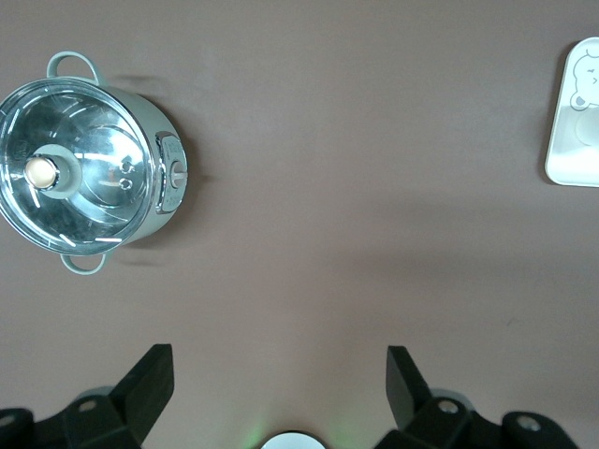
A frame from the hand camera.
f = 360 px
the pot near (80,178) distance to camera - 18.3 inches.
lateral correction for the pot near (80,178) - Left by 10.9 inches.
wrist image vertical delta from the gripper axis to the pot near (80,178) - Up by 4.0 inches.
